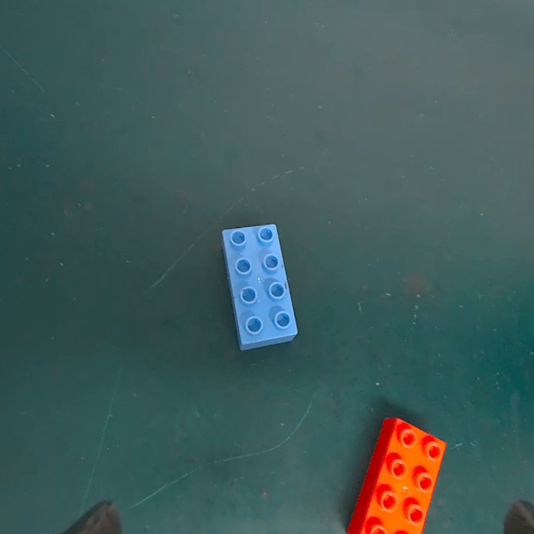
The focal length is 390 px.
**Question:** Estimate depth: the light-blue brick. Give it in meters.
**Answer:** roughly 0.219 m

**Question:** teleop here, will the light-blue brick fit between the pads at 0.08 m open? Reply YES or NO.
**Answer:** YES

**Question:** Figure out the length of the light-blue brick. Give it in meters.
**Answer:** roughly 0.067 m

